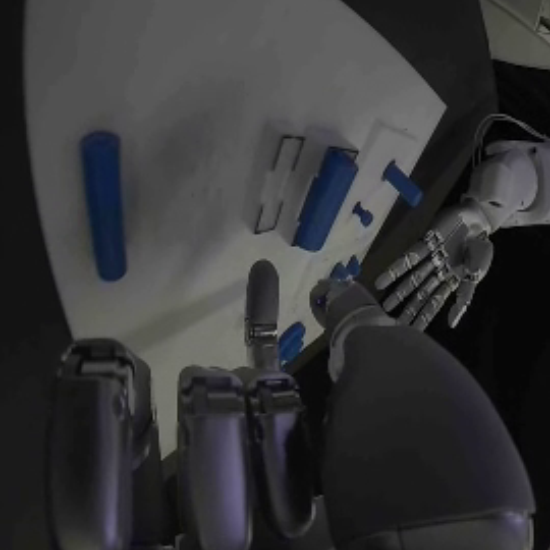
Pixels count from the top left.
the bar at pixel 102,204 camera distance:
10 cm
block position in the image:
322,198
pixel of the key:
not in this picture
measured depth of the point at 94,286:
13 cm
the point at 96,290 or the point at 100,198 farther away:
the point at 96,290
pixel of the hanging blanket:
not found
